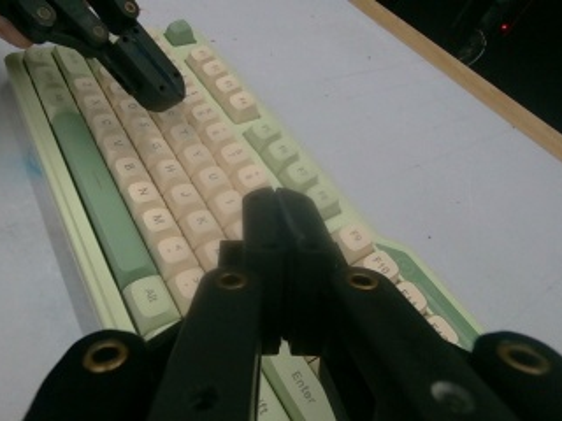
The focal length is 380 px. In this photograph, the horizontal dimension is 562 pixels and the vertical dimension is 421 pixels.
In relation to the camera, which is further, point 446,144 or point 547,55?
point 547,55

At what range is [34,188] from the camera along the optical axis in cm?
20.4

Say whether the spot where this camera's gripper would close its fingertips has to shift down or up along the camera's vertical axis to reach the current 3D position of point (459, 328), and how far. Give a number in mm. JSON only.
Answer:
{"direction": "down", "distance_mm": 48}

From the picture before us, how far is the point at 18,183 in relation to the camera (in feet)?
0.668

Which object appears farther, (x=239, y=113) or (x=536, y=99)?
(x=536, y=99)

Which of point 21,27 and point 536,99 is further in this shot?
point 536,99

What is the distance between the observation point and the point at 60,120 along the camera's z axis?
0.206 meters

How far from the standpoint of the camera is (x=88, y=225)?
176mm

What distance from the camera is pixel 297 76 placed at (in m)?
0.355

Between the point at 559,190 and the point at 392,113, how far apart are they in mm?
152

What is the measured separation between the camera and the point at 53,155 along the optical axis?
19.6 cm

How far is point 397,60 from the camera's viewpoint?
42.7cm

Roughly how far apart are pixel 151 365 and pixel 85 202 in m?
0.148

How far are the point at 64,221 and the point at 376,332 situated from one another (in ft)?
0.557

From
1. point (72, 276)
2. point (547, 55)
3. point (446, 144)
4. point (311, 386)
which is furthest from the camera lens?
point (547, 55)

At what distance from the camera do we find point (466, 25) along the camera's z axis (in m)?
1.638

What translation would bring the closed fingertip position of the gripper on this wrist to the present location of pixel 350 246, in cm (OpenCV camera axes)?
(3.6, 1.1, 8.0)

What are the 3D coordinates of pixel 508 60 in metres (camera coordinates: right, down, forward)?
(0.979, -0.653, 1.753)

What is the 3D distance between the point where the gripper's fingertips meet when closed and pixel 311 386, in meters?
0.075

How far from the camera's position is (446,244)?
268 mm

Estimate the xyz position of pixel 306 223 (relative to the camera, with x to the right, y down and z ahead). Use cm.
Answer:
(0.6, 0.3, 9.2)

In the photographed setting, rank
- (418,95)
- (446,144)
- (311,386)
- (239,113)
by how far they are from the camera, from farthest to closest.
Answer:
1. (418,95)
2. (446,144)
3. (239,113)
4. (311,386)

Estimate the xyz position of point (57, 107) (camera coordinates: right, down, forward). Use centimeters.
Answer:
(-13.1, -6.0, 21.1)

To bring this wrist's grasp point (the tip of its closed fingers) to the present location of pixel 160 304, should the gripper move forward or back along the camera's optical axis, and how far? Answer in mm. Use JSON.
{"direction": "forward", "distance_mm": 43}

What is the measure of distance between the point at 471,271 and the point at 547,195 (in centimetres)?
13.4

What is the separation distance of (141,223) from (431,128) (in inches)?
11.00

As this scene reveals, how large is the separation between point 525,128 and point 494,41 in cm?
167.8
